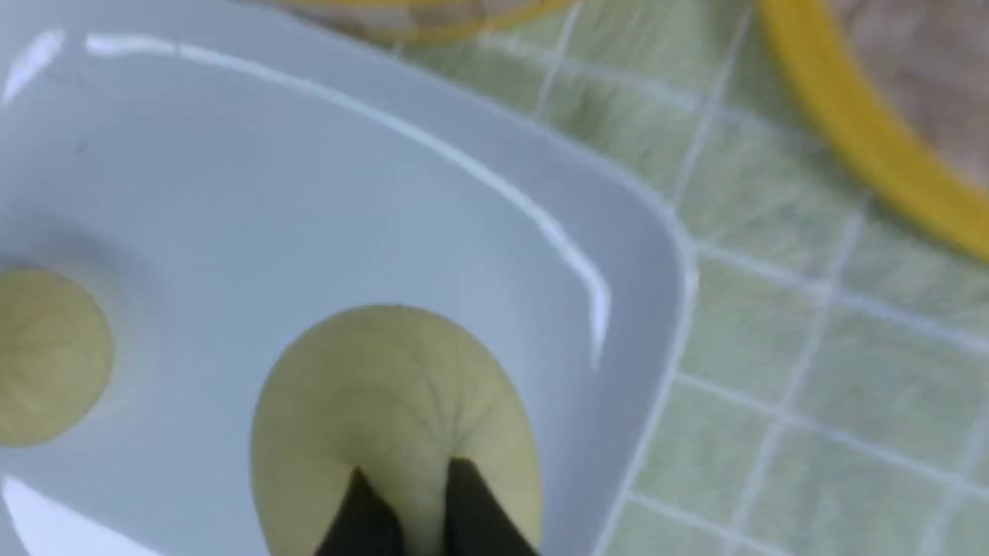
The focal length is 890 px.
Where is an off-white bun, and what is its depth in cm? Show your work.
Location: (22, 352)
Opposite edges: (22, 269), (22, 445)
Span in pixels = 445 - 269 = 176 px
Actual span ~ 5.5 cm
Distance from the camera = focal length * actual span / span in pixels = 890 * 5.5 / 176 = 27.8 cm
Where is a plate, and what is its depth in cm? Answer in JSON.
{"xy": [192, 154], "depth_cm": 29.0}
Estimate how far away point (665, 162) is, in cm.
26.5
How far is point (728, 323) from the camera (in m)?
0.261
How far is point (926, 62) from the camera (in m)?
0.234
